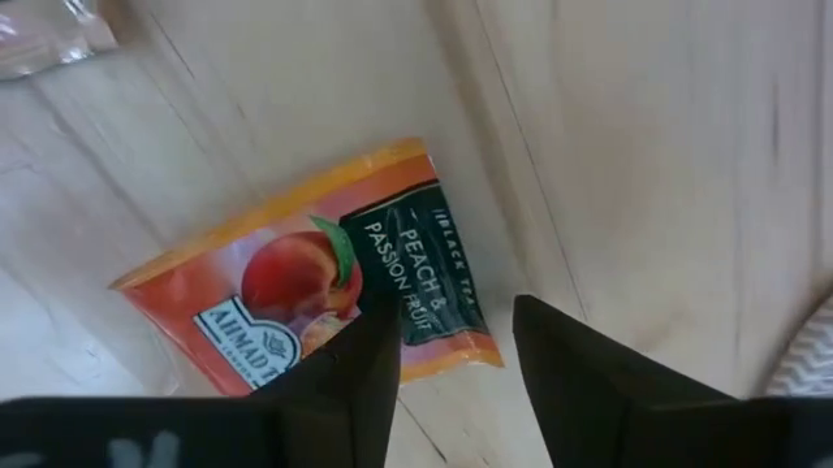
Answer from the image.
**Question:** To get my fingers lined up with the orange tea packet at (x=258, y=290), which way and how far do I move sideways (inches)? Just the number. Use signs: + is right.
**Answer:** -2.0

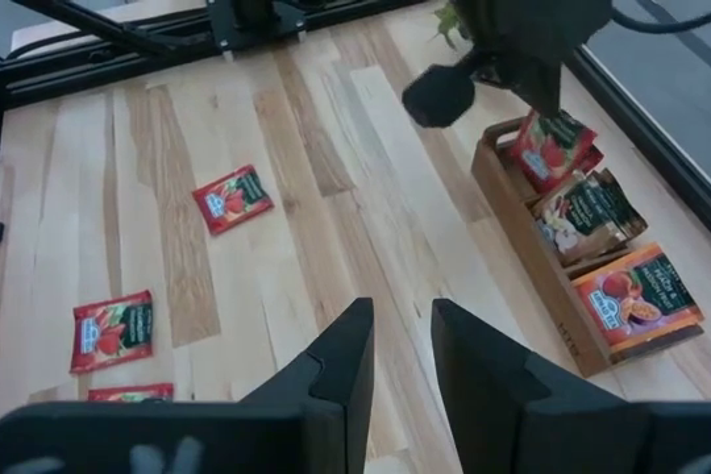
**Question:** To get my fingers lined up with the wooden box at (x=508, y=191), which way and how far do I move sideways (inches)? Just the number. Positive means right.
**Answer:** 5.1

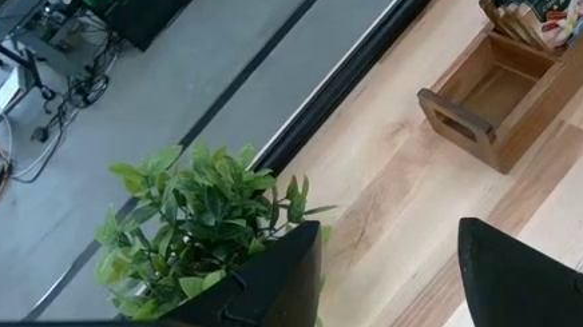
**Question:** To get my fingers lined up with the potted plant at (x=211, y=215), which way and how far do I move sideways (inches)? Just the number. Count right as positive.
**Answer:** -4.2

